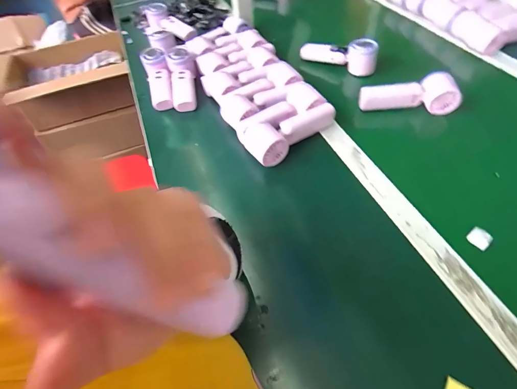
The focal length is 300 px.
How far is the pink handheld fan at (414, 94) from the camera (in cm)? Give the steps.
Opposite edges: (358, 94), (462, 94)
True size ≈ 19.0 cm
Apparent size = 462 - 358 = 104 px
Depth = focal length · true size / apparent size = 300 · 19.0 / 104 = 54.8 cm
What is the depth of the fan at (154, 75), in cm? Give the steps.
Opposite edges: (150, 47), (166, 110)
True size ≈ 14.2 cm
Apparent size = √((166 - 150)² + (110 - 47)²) = 65 px
Depth = focal length · true size / apparent size = 300 · 14.2 / 65 = 65.5 cm
